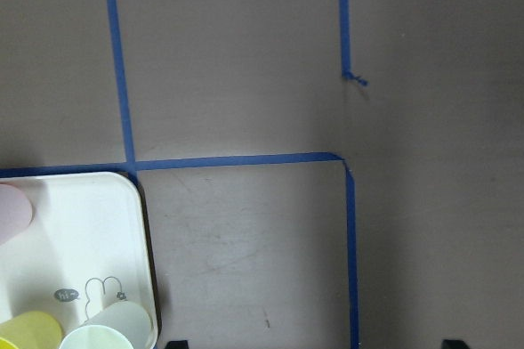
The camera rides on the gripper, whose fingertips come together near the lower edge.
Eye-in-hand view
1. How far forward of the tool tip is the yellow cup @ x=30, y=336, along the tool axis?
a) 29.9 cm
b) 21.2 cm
b) 21.2 cm
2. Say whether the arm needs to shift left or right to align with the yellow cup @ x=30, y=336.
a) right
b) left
b) left
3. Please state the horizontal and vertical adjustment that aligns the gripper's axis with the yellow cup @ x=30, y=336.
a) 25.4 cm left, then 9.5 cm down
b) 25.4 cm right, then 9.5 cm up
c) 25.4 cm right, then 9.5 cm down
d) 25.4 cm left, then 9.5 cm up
a) 25.4 cm left, then 9.5 cm down
